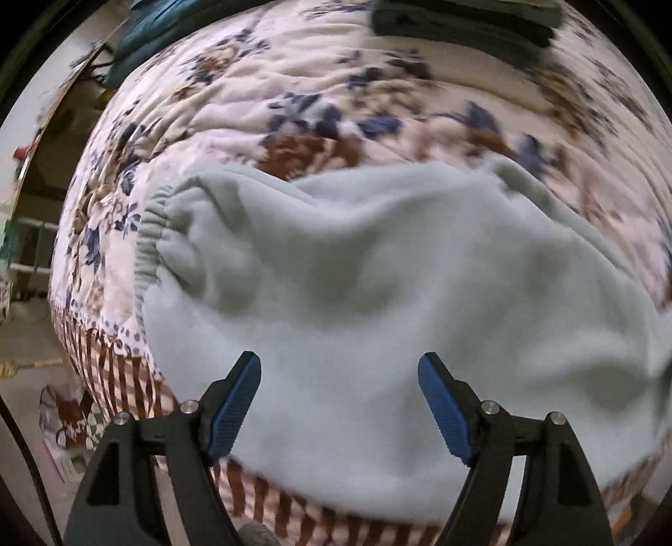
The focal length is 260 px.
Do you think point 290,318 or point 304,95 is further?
point 304,95

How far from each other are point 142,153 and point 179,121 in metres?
0.086

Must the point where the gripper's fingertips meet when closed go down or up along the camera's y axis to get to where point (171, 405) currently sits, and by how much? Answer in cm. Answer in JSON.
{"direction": "down", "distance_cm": 9.7}

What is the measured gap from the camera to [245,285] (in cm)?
15.3

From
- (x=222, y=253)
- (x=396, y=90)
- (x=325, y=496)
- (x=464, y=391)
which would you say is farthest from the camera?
(x=396, y=90)

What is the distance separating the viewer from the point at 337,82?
22.6 cm

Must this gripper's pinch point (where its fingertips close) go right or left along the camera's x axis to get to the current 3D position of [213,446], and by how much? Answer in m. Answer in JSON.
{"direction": "left", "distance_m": 0.035}

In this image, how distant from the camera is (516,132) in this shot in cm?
18.5

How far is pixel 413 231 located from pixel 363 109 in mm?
171

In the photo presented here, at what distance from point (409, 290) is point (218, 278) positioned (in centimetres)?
11.8

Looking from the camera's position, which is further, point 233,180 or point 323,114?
point 323,114

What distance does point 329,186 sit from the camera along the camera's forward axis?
0.159 meters

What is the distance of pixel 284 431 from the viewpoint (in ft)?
0.399

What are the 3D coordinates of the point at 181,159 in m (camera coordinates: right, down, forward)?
(-0.195, -0.160, 0.260)

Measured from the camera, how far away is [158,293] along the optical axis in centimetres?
15.6

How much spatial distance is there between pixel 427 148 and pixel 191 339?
248mm

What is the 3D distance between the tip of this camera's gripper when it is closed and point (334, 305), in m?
0.026

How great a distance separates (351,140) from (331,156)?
0.085 ft

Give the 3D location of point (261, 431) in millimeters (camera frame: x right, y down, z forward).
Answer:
(-40, 82, 121)

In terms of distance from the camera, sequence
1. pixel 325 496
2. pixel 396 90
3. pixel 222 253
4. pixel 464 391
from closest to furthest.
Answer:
pixel 464 391 → pixel 325 496 → pixel 222 253 → pixel 396 90

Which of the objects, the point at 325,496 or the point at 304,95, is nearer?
the point at 325,496

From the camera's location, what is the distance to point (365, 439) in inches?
4.61

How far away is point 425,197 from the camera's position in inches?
5.30

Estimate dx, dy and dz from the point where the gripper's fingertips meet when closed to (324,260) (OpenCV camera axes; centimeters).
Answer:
(-0.5, -4.8, 1.1)

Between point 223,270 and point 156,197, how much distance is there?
3.72 inches

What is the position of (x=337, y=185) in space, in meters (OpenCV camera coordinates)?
(0.003, -0.064, 0.158)

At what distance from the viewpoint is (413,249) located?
13.4 centimetres
